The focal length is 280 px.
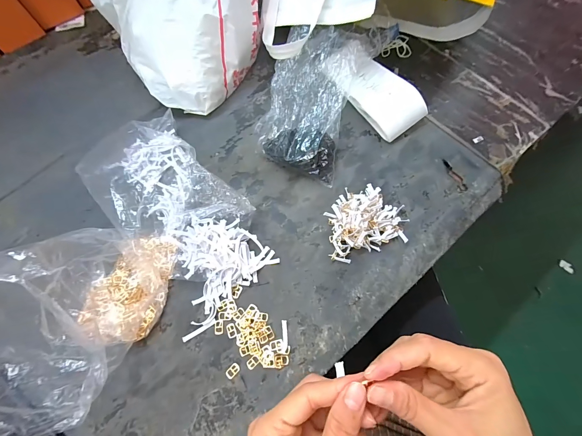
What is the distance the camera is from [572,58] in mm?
509

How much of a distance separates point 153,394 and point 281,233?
27.5 centimetres

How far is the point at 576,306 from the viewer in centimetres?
109.2

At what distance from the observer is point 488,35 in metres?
0.544

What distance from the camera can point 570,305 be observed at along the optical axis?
109.4 centimetres

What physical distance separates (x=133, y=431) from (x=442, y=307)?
49.4 cm

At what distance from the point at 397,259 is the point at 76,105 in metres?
0.679

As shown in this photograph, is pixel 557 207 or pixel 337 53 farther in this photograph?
pixel 557 207

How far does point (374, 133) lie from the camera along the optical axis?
0.475 meters

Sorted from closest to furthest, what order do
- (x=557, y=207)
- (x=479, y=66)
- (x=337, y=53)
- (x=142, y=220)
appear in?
(x=142, y=220) → (x=337, y=53) → (x=479, y=66) → (x=557, y=207)

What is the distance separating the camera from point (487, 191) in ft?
1.396

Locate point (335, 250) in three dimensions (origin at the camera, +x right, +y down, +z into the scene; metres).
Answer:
(0.067, 0.048, 0.409)

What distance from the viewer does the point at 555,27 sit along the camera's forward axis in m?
0.540

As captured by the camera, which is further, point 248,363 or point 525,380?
point 525,380

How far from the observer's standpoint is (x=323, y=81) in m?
0.431

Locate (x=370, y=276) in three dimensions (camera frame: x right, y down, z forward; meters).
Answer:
(0.116, 0.085, 0.401)

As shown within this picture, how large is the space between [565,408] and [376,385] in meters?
1.212

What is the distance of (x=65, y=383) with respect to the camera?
0.847 feet

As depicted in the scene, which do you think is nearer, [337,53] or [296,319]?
[296,319]

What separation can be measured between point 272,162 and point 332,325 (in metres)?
0.276

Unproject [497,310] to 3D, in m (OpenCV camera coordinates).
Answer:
(0.760, 0.340, 1.013)

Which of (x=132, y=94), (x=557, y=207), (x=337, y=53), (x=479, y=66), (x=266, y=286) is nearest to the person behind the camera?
(x=266, y=286)

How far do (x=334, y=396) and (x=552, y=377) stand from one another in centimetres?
119.3
